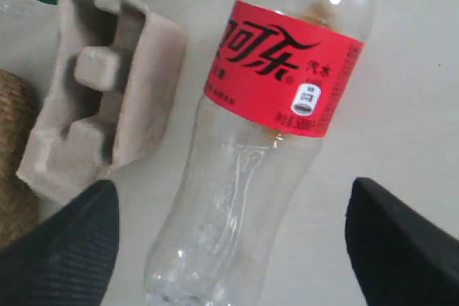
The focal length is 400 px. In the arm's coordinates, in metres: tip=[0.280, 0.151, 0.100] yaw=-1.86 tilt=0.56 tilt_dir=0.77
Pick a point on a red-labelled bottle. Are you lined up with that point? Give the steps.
Red-labelled bottle: pixel (259, 124)
Where the gripper would land: (326, 146)
Offset right in the image ≈ -0.014 m
Offset up in the image ≈ 0.018 m
Image right, in the arm's axes = (cos(yaw), sin(yaw)) = (cos(-1.86), sin(-1.86)) = (-0.285, -0.958)
Image up, in the arm's axes = (-sin(yaw), cos(yaw)) = (0.958, -0.285)
Move = offset right × image right + offset up × image up = -0.014 × (-0.285, -0.958) + 0.018 × (0.958, -0.285) = (0.021, 0.008) m
New position = tip + move = (0.280, 0.151) + (0.021, 0.008) = (0.301, 0.159) m
Length of the move = √(0.021² + 0.008²) = 0.022 m
Lined up (within 0.02 m)? 0.022 ≥ 0.02, so no
